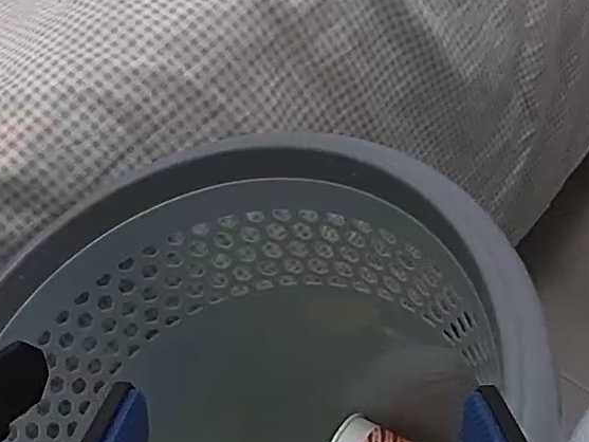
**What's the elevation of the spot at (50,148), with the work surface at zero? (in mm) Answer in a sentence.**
Measured up from the work surface, the spot at (50,148) is at 18 mm.

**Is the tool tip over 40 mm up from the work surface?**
Yes.

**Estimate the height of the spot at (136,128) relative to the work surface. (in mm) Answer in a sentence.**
Relative to the work surface, the height of the spot at (136,128) is 0 mm.

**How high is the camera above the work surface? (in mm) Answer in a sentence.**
The lens's height over the work surface is 186 mm.

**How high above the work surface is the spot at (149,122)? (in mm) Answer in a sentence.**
The spot at (149,122) is 0 mm above the work surface.

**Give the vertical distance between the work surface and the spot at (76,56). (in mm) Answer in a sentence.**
Measured up from the work surface, the spot at (76,56) is at 37 mm.

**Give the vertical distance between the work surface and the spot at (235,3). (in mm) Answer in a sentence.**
The spot at (235,3) is 21 mm above the work surface.

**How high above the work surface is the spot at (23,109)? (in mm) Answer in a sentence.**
Measured up from the work surface, the spot at (23,109) is at 34 mm.

